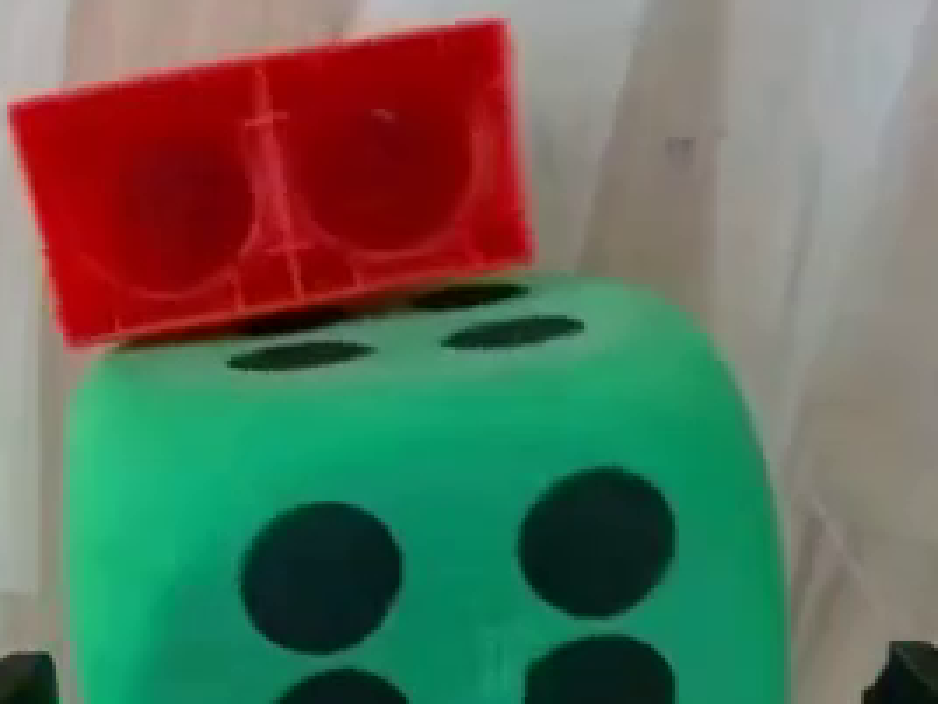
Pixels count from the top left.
[request] Suppose the red two-stud brick at column 267, row 173 gets carried past the green die at column 414, row 670 to its far side. Would it go right or left across the image?
1) right 2) left
[reply] 1
[request] If this image were mirrored left-to-right, would the red two-stud brick at column 267, row 173 then be to the right or left of the green die at column 414, row 670?
1) right 2) left
[reply] 1
